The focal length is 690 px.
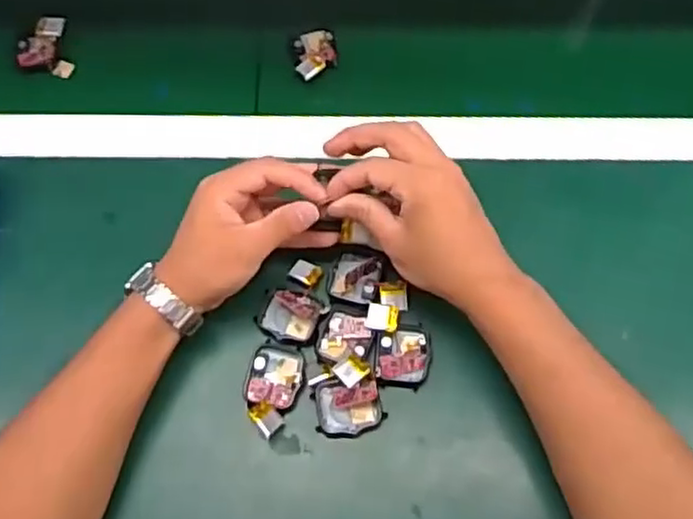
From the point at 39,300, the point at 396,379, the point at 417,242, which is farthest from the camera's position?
the point at 39,300

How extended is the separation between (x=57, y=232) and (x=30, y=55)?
0.563 ft

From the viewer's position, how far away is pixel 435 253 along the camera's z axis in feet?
1.41

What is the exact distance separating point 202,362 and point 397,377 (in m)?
0.14

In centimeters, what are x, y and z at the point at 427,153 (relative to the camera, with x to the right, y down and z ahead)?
(5.1, -6.7, 43.4)

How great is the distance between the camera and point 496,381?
473 mm

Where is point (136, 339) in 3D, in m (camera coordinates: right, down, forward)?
(-0.135, 0.051, 0.443)

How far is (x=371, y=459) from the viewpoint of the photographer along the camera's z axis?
46.0 cm

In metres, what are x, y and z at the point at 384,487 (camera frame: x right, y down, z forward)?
(0.025, 0.150, 0.453)

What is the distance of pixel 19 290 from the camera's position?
1.711 feet

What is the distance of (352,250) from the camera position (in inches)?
20.45

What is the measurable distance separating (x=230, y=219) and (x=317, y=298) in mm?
90

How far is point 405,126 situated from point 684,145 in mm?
259

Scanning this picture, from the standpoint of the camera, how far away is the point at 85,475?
429 mm

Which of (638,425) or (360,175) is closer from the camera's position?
(638,425)

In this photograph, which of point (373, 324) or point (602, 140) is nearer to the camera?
point (373, 324)

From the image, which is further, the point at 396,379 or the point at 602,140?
the point at 602,140

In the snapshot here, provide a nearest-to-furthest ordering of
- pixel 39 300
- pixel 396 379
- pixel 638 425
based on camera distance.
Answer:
pixel 638 425 → pixel 396 379 → pixel 39 300

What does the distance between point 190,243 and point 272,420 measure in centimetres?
13.0

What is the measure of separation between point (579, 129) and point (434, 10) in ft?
2.74

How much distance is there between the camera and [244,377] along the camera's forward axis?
477 mm

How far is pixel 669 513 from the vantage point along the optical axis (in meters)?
0.37

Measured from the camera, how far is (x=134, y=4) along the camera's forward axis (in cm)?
118.1
